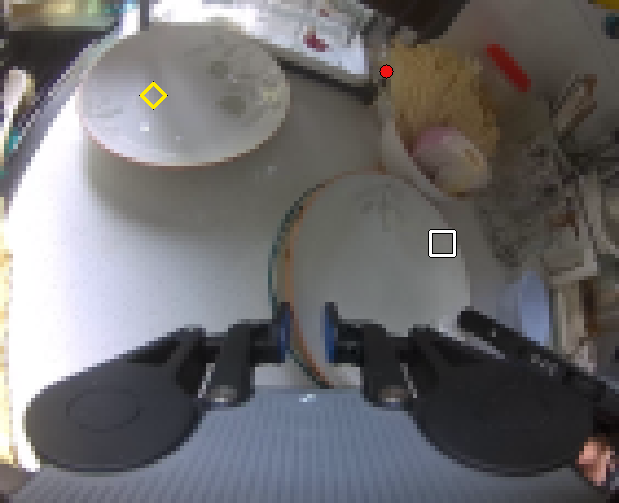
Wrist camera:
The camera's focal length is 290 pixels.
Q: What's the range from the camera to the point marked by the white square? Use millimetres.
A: 233
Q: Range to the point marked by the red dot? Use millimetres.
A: 222
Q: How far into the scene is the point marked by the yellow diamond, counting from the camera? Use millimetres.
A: 212
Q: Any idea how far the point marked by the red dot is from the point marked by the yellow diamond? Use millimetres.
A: 213
